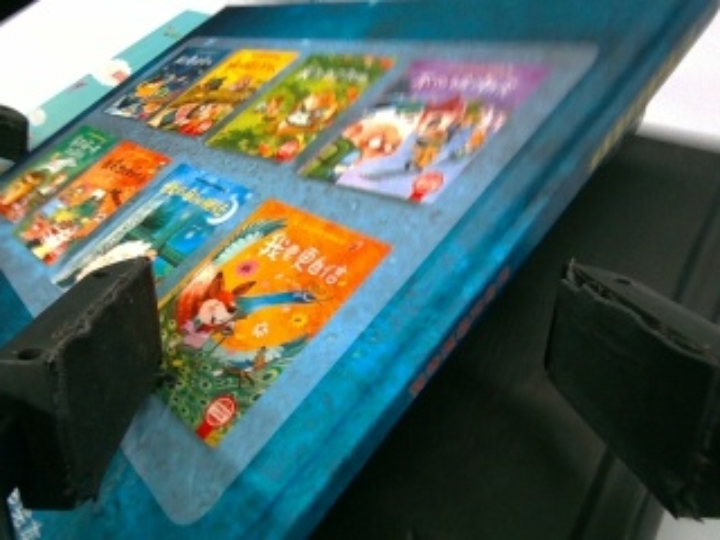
Of the spot at [172, 277] and the spot at [631, 219], the one in front from the camera's view is the spot at [172, 277].
The distance of the spot at [631, 219] from the spot at [172, 277] is about 13 centimetres.
The spot at [525, 273] is at a depth of 14 centimetres.
Of the spot at [700, 158] and the spot at [507, 316], the one farther from the camera is the spot at [700, 158].
The picture puts the spot at [118, 241] at a depth of 14 centimetres.
The camera's distance to the spot at [653, 253] comes out to 14 centimetres.
